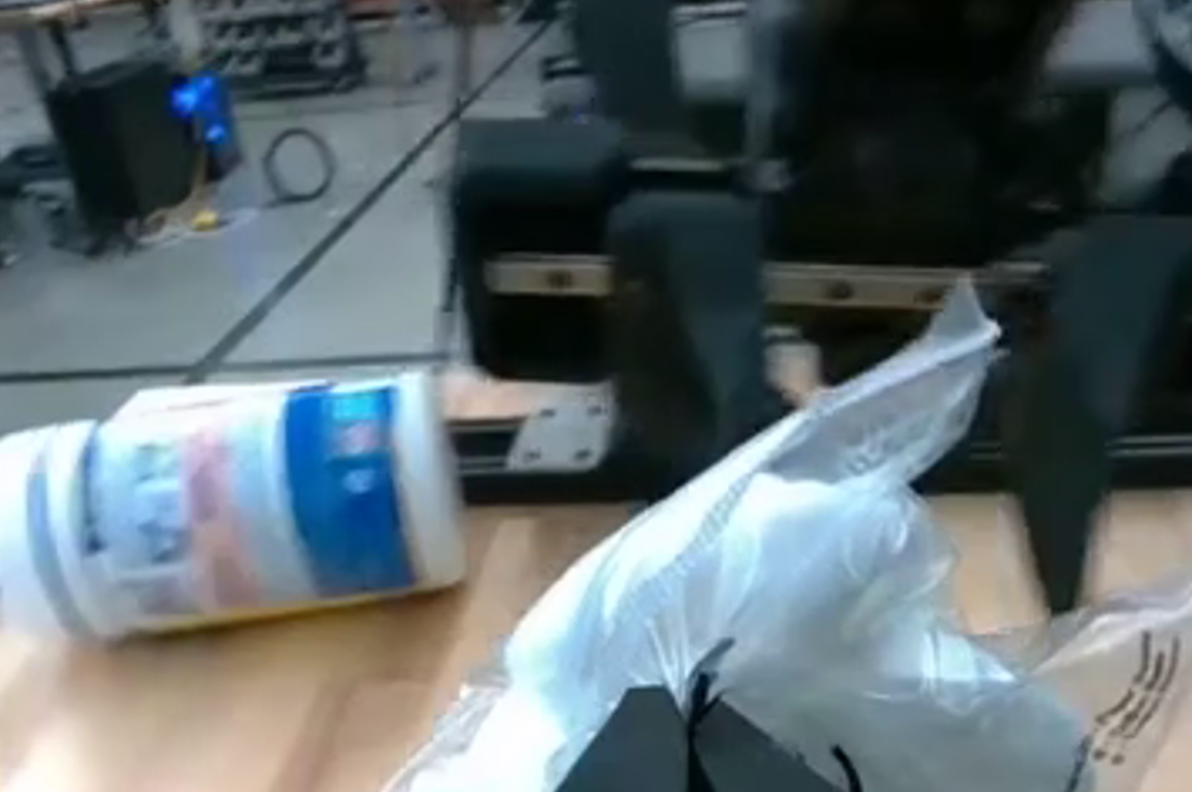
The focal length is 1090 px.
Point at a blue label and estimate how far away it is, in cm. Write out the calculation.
Pixel: (354, 491)
Edges: (335, 390), (357, 593)
Size in the image = √((357 - 335)² + (593 - 390)²) = 204 px
Real size ≈ 9.4 cm
Depth = focal length · real size / size in the image = 1090 · 9.4 / 204 = 50.2 cm
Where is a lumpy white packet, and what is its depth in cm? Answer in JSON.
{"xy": [841, 609], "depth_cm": 11.0}
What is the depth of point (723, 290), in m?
0.205
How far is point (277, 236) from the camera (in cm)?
390.3
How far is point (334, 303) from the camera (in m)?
3.294
